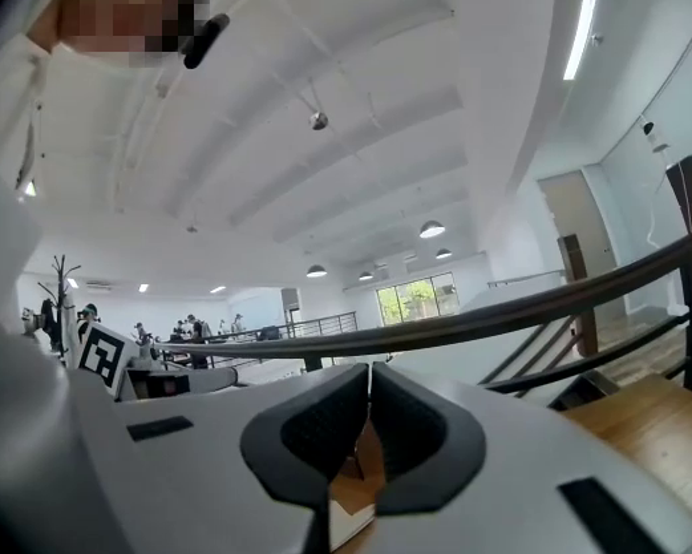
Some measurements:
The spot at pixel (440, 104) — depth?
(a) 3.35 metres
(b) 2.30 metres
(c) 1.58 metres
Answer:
(b)
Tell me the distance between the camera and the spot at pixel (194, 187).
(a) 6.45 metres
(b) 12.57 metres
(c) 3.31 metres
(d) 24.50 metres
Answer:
(c)
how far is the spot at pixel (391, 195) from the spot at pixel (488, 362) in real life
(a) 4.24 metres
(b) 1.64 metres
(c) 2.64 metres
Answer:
(a)
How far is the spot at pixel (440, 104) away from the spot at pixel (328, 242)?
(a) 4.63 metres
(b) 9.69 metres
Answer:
(a)
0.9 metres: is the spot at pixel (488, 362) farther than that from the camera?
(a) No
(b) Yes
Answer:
(b)
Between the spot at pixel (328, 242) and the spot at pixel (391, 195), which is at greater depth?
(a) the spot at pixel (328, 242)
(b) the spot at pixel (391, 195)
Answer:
(a)
